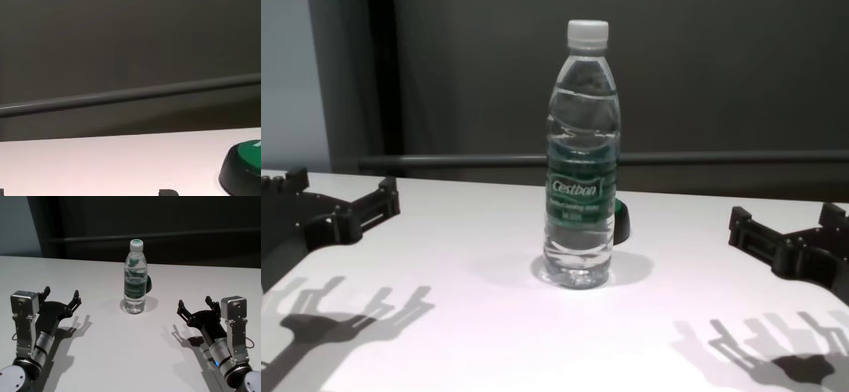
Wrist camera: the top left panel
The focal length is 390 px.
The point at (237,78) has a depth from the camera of 840 mm.
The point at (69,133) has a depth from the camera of 938 mm.
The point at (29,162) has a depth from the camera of 396 mm.
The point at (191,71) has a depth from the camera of 1011 mm.
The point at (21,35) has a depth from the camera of 802 mm.
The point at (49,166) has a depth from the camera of 392 mm.
